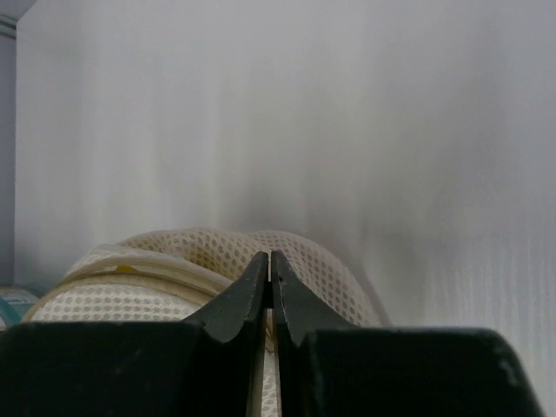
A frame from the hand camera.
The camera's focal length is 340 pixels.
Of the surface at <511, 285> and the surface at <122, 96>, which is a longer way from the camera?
the surface at <122, 96>
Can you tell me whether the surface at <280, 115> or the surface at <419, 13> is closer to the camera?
the surface at <419, 13>
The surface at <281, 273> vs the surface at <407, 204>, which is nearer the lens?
the surface at <281, 273>
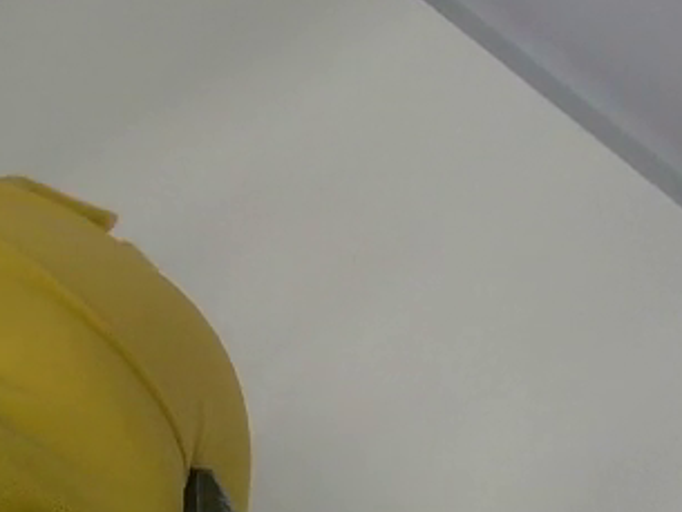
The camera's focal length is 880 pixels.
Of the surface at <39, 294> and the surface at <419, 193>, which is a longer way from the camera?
the surface at <419, 193>
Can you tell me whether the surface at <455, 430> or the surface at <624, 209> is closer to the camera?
the surface at <455, 430>
